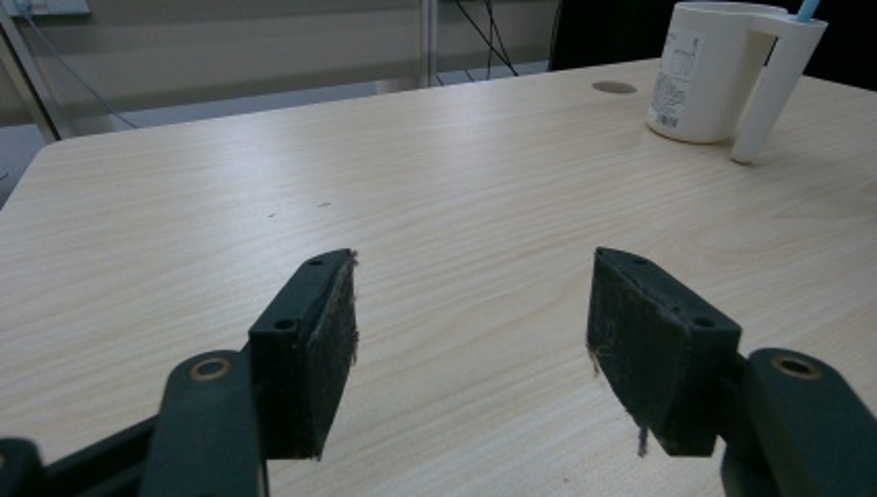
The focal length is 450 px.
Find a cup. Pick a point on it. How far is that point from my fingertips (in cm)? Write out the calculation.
Where the fingertips would meet: pixel (476, 278), depth ≈ 11.4 cm
Cup: pixel (704, 73), depth ≈ 33.5 cm
Forward = object depth - fingertip depth = 33.5 - 11.4 = 22.1 cm
Right of the fingertips ≈ 19.0 cm
Down from the fingertips ≈ -13.9 cm
Distance = √(forward² + right² + down²) = √(22.1² + 19.0² + (-13.9)²) = 32.3 cm
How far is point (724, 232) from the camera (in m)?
0.265
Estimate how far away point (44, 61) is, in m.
1.121
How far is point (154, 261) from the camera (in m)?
0.236
